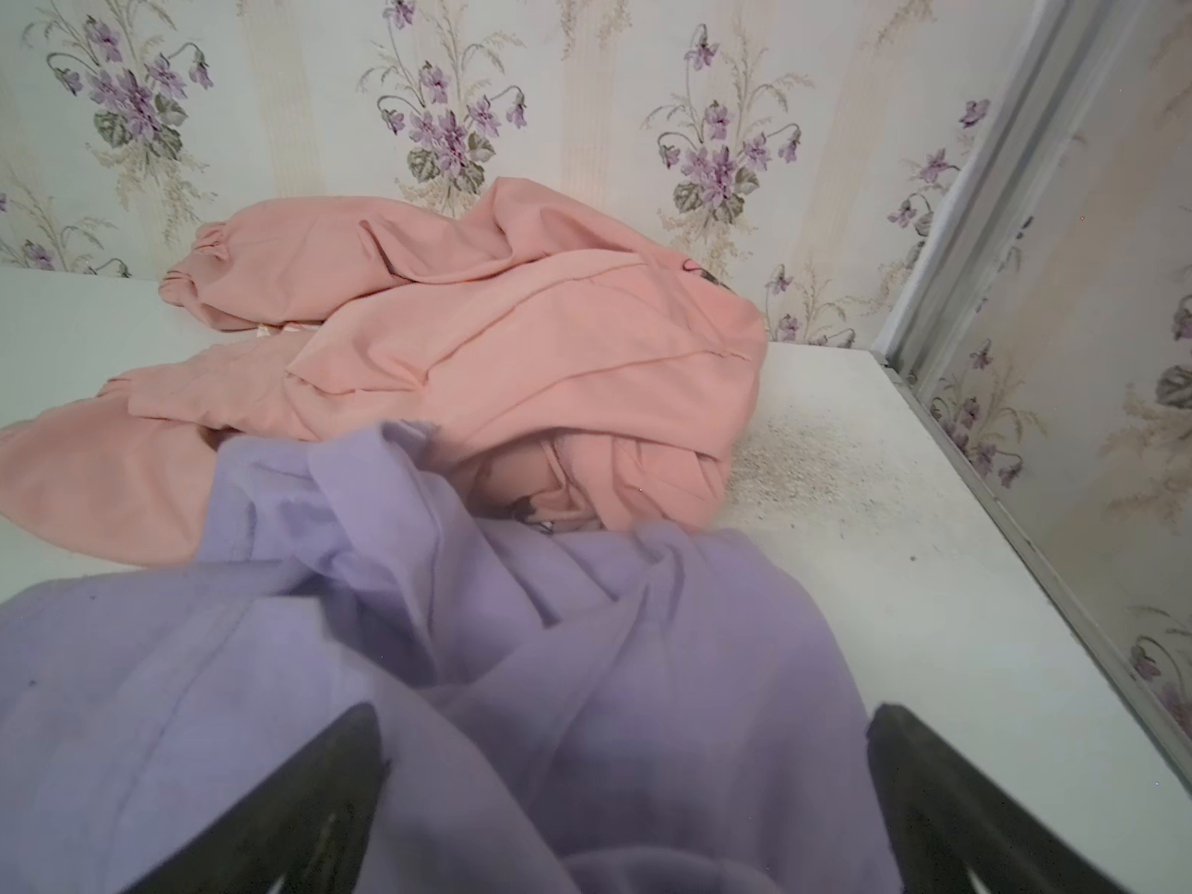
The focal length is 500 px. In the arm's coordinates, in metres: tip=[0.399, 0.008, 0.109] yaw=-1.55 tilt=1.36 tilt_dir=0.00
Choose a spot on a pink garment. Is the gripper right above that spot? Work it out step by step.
Pink garment: pixel (515, 324)
Where the gripper would land: (596, 817)
Error right in the picture ≈ -0.048 m
Error up in the picture ≈ 0.195 m
Picture right, in the arm's axes = (cos(yaw), sin(yaw)) = (cos(-1.55), sin(-1.55)) = (0.021, -1.000)
Picture up, in the arm's axes = (-sin(yaw), cos(yaw)) = (1.000, 0.021)
Move = error right × picture right + error up × picture up = -0.048 × (0.021, -1.000) + 0.195 × (1.000, 0.021) = (0.194, 0.052) m
Target = tip + move = (0.399, 0.008) + (0.194, 0.052) = (0.593, 0.060) m
Distance to move = √(0.194² + 0.052²) = 0.201 m
Lined up (within 0.02 m)? 0.201 ≥ 0.02, so no
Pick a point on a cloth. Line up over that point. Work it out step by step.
Cloth: pixel (609, 687)
Where the gripper would land: (596, 817)
Error right in the picture ≈ 0.003 m
Error up in the picture ≈ 0.027 m
Picture right, in the arm's axes = (cos(yaw), sin(yaw)) = (cos(-1.55), sin(-1.55)) = (0.021, -1.000)
Picture up, in the arm's axes = (-sin(yaw), cos(yaw)) = (1.000, 0.021)
Move = error right × picture right + error up × picture up = 0.003 × (0.021, -1.000) + 0.027 × (1.000, 0.021) = (0.027, -0.002) m
Target = tip + move = (0.399, 0.008) + (0.027, -0.002) = (0.426, 0.006) m
Distance to move = √(0.027² + (-0.002)²) = 0.027 m
Lined up before moving (within 0.02 m)? 0.027 ≥ 0.02, so no
